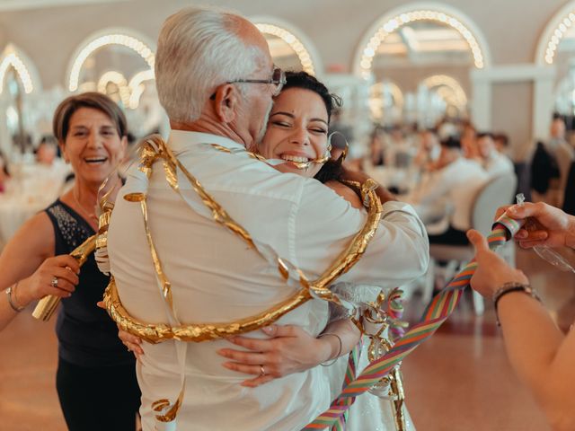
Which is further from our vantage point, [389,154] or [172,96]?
[389,154]

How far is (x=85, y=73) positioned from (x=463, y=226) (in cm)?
830

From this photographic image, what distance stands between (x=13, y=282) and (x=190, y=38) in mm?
948

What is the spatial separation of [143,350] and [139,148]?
0.37 metres

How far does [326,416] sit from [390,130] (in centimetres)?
922

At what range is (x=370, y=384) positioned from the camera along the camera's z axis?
1.17m

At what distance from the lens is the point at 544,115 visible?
30.0 ft

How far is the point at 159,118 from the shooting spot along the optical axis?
965 centimetres

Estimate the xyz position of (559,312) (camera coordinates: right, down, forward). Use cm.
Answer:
(189, 67, 460)

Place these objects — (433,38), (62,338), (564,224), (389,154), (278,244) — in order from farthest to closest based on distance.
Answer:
(433,38)
(389,154)
(62,338)
(564,224)
(278,244)

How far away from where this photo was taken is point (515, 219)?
4.02 ft

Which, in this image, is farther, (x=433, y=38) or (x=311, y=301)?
(x=433, y=38)

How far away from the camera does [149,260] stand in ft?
3.70

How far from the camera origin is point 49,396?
11.6ft

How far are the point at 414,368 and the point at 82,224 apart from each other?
96.4 inches

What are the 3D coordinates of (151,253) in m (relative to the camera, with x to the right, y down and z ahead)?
(-0.23, 0.06, 1.12)

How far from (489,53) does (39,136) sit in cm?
642

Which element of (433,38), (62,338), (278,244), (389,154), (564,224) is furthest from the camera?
(433,38)

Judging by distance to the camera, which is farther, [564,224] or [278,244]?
[564,224]

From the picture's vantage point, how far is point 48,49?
1134 centimetres

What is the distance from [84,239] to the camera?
1.78 meters

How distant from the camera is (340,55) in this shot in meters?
9.87

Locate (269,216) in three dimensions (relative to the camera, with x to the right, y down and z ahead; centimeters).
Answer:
(-3, 0, 104)
